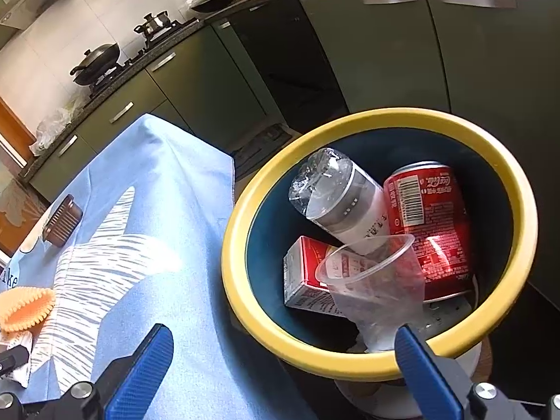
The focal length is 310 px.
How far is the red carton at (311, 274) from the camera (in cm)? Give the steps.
Real size ≈ 6.4 cm
Edges: (311, 238), (313, 312)
Size in the image = √((313 − 311)² + (312 − 238)²) = 74 px
Depth = focal length × real size ÷ size in the image = 310 × 6.4 ÷ 74 = 26.8 cm
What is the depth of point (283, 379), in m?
0.216
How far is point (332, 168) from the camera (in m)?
0.236
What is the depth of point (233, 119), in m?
1.569
